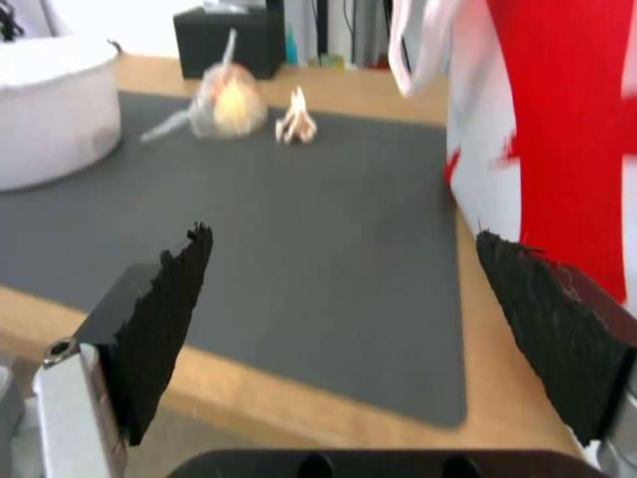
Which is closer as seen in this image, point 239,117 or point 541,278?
point 541,278

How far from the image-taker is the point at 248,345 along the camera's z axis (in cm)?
24.6

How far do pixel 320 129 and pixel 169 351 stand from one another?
43.9cm

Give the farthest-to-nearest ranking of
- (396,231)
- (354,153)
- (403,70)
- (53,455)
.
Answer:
(354,153)
(396,231)
(403,70)
(53,455)

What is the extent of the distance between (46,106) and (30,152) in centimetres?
4.7

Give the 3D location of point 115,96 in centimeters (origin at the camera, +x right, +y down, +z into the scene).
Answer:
(-28.9, -15.1, 45.4)

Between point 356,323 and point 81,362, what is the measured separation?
0.208m

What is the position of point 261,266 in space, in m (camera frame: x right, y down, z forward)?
(-0.054, 0.020, 0.300)

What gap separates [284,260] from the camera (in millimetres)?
306

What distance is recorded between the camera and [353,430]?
0.673 ft

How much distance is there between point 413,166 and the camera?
0.423 m

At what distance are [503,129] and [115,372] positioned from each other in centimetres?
20.8

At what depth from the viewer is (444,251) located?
12.34 inches

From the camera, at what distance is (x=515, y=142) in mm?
182

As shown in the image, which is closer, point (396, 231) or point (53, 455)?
point (53, 455)

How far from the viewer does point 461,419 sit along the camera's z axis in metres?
0.208

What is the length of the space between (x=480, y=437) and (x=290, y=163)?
1.034 feet

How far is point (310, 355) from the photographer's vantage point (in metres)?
0.239

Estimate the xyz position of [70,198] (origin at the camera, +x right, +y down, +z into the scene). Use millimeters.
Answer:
(-290, -35, 373)

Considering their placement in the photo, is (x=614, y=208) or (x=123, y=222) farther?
(x=123, y=222)

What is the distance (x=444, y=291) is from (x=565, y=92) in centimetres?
15.7

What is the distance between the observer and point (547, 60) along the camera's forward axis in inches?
5.98

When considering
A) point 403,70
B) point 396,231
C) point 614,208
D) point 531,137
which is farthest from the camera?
point 396,231
